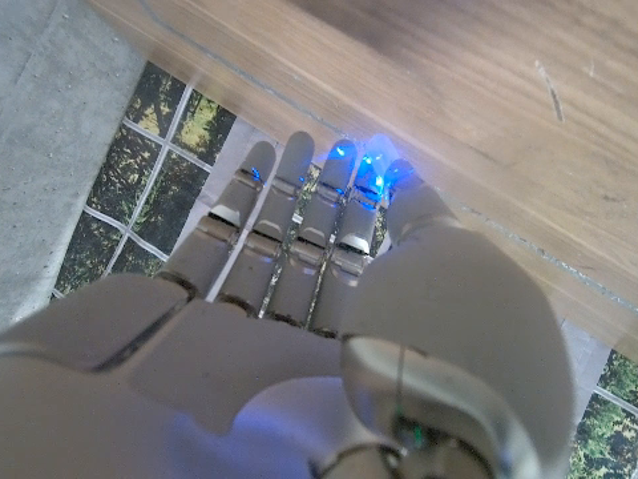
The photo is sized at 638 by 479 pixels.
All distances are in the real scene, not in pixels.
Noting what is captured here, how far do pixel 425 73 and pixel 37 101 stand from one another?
641mm

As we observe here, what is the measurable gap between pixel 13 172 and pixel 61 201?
111 millimetres

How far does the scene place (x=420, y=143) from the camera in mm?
253

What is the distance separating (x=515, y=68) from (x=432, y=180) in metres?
0.182

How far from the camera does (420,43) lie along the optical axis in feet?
0.508

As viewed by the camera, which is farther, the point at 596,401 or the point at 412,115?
the point at 596,401

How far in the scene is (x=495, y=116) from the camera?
17.0 cm

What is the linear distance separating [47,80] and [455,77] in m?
0.648

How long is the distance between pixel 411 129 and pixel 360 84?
0.053 m

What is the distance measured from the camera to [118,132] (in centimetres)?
66.5

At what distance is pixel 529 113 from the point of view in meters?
0.153

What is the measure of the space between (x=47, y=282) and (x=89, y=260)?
11.9 centimetres

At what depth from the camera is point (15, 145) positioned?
1.699 ft

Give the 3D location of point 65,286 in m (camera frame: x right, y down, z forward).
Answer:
(-0.569, 0.099, 0.685)

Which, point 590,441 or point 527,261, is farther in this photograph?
point 590,441

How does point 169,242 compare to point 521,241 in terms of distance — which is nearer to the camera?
point 521,241

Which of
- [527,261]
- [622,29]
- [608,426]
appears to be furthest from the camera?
[608,426]

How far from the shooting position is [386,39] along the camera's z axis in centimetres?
16.8

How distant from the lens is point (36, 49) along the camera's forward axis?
1.582ft

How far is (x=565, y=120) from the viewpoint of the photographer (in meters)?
0.143

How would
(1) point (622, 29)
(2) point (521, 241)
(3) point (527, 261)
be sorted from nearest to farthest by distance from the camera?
(1) point (622, 29) < (2) point (521, 241) < (3) point (527, 261)

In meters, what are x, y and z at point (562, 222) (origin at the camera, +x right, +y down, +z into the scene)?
(0.196, -0.012, 0.232)

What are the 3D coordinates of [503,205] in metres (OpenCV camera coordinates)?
(0.168, -0.028, 0.266)
